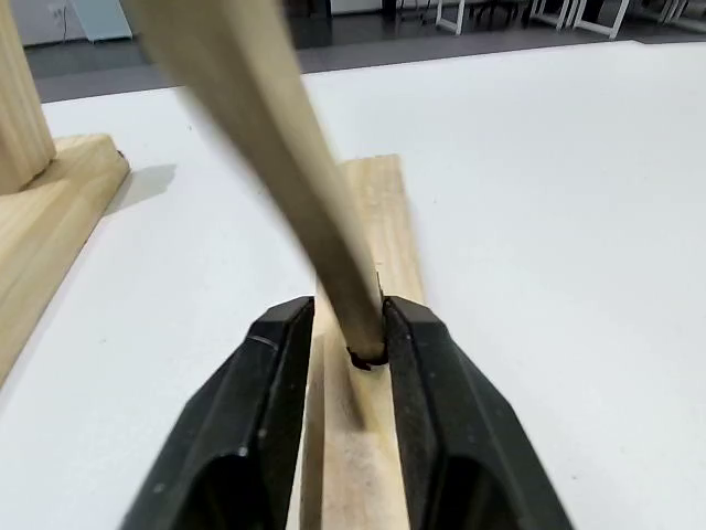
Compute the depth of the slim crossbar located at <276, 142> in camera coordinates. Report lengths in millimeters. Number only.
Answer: 55
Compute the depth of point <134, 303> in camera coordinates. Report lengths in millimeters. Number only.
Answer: 139
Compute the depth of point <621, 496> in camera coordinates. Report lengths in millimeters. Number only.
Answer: 86
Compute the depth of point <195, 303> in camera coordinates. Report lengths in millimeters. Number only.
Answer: 139
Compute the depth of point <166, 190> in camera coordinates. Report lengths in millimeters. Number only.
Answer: 200
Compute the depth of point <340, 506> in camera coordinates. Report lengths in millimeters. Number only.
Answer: 80
